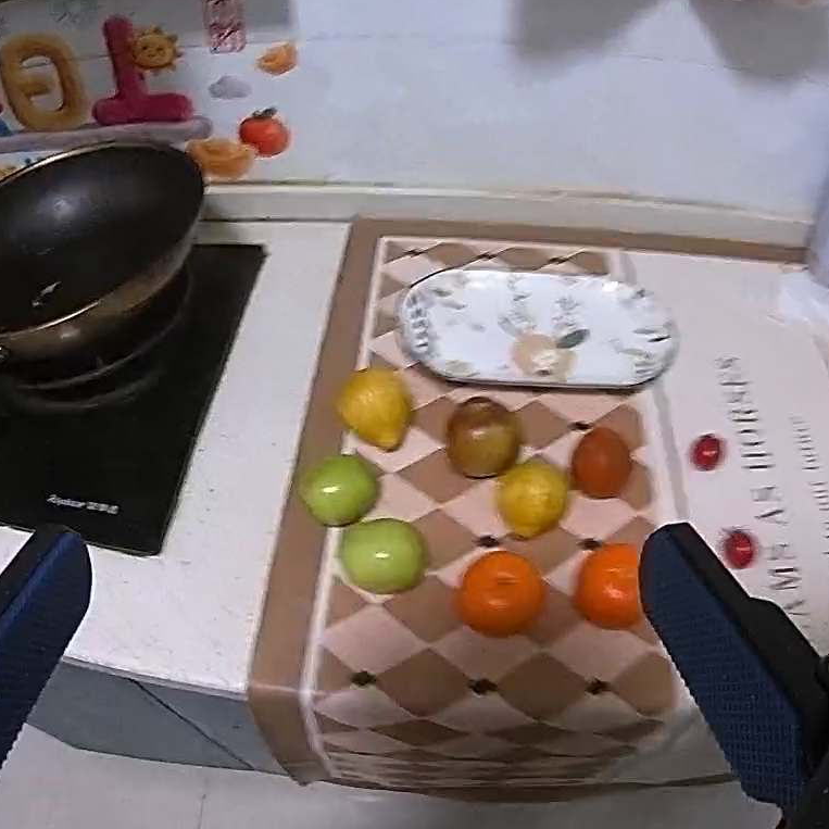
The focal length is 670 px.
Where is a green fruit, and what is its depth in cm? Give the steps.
Pixel: (337, 489)
Opposite edges: (311, 511), (371, 466)
Span in the image = √((371 - 311)² + (511 - 466)²) = 75 px
Actual span ≈ 5.7 cm
Depth = focal length · actual span / span in the image = 670 · 5.7 / 75 = 50.9 cm
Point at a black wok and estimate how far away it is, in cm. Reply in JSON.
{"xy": [77, 239], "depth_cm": 68.9}
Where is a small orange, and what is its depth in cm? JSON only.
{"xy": [500, 598], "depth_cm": 41.6}
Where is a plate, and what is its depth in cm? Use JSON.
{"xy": [469, 323], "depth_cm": 65.9}
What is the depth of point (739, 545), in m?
0.452
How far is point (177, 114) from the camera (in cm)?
74.4
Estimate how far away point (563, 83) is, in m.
0.662
